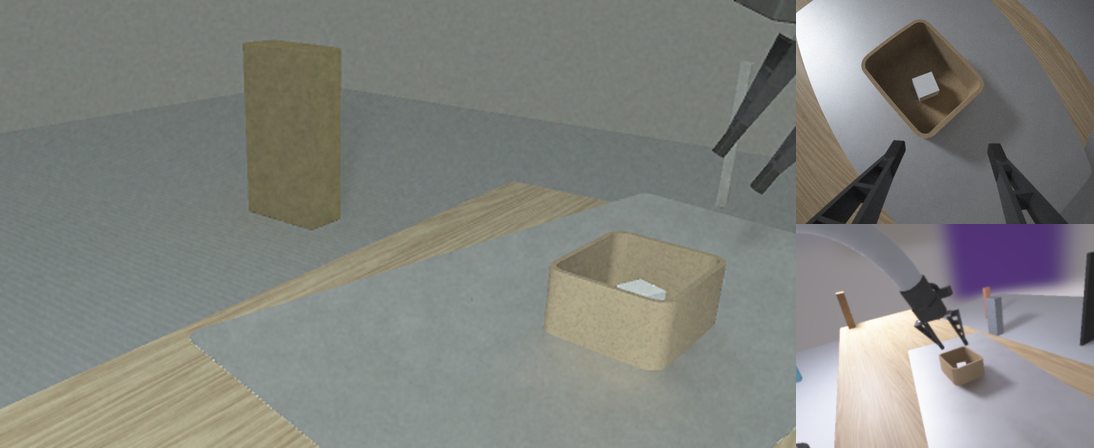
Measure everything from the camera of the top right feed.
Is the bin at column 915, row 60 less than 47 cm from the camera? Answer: Yes.
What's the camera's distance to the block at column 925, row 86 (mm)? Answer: 233 mm.
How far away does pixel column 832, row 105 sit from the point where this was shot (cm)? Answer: 24.2 cm.
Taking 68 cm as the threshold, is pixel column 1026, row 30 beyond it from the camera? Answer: No.
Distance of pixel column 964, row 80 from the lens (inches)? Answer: 10.1 in.
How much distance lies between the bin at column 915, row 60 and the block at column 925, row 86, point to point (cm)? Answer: 5.9 cm.
